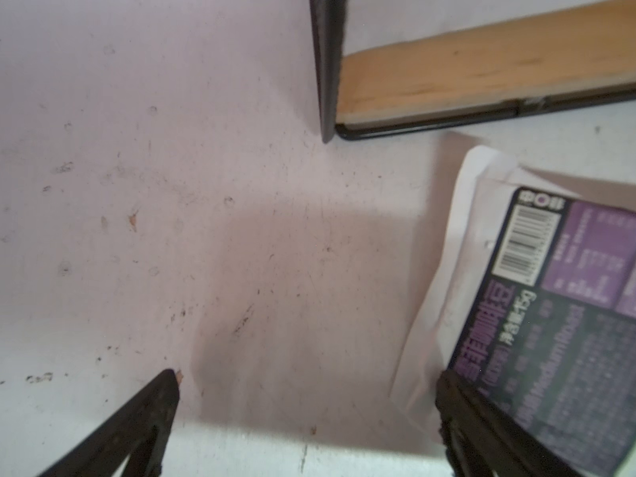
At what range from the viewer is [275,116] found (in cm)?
10.1

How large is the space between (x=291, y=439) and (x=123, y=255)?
9.5cm

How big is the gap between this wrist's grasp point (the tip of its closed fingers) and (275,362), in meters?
0.015

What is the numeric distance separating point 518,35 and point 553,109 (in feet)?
0.093

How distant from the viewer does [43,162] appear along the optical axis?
0.341ft

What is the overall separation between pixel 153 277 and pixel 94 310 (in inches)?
1.12

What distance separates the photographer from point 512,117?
98 millimetres

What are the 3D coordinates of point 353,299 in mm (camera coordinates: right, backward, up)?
(13, -101, -21)

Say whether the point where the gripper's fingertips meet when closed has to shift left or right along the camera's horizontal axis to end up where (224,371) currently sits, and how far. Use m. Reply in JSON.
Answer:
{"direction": "left", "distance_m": 0.032}

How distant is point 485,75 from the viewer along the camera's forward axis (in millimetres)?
86

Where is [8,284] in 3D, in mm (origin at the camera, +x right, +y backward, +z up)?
(-130, -105, -18)

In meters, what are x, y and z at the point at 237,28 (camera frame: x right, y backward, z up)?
(-0.032, -0.101, 0.076)

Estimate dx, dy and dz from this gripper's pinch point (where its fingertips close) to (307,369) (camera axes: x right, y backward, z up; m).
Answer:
(0.001, -0.007, 0.002)

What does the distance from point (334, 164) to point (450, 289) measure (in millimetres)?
58

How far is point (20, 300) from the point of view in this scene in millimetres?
106

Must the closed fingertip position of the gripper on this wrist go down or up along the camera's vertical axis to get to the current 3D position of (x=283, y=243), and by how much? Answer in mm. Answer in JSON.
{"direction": "up", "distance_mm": 48}

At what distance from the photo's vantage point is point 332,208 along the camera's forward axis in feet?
0.330

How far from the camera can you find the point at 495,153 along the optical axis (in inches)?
3.84

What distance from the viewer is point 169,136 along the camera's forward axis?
0.103 m

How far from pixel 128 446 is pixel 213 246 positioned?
0.198 feet

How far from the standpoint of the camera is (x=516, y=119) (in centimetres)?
9.9

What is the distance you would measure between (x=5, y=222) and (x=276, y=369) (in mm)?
127
